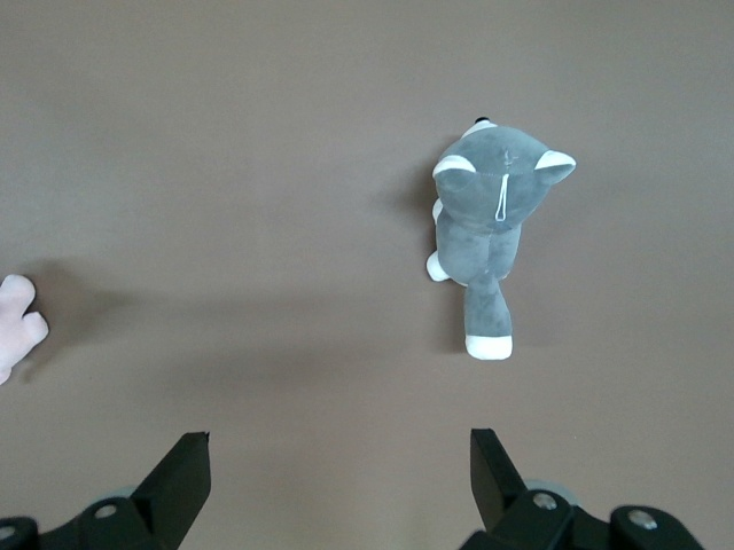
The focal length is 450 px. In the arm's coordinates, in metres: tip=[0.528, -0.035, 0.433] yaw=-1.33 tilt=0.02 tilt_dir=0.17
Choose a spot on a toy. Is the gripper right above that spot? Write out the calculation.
Toy: at (498, 172)
Spot straight below the gripper: (358, 288)
Error right in the picture ≈ 0.141 m
Error up in the picture ≈ 0.133 m
Picture right, in the arm's axes = (cos(yaw), sin(yaw)) = (cos(-1.33), sin(-1.33)) = (0.238, -0.971)
Picture up, in the arm's axes = (-sin(yaw), cos(yaw)) = (0.971, 0.238)
Move = error right × picture right + error up × picture up = 0.141 × (0.238, -0.971) + 0.133 × (0.971, 0.238) = (0.163, -0.105) m
Target = tip + move = (0.528, -0.035) + (0.163, -0.105) = (0.691, -0.140) m
Distance to move = √(0.163² + (-0.105)²) = 0.194 m
Lined up (within 0.02 m)? 0.194 ≥ 0.02, so no
